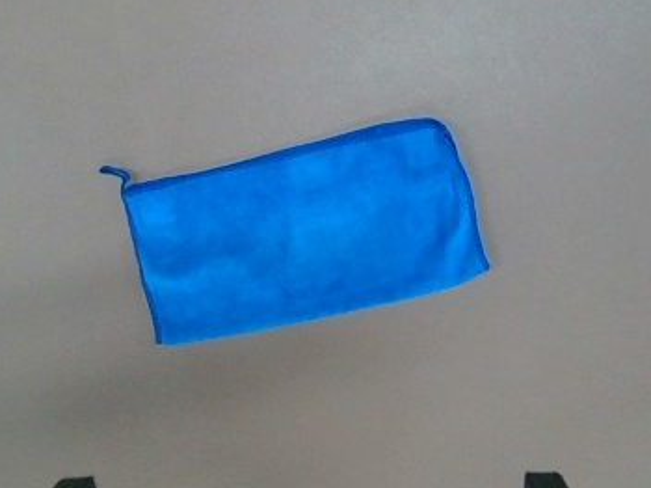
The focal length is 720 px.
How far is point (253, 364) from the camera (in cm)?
64.9
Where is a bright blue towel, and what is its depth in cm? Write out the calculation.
Pixel: (358, 220)
Opposite edges: (138, 255), (472, 200)
Apparent span = sqrt((472 - 138)**2 + (255 - 200)**2) = 338 px
Actual span ~ 29.6 cm
Depth = focal length * actual span / apparent span = 720 * 29.6 / 338 = 63.1 cm
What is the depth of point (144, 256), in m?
0.632
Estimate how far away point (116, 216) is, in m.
0.630
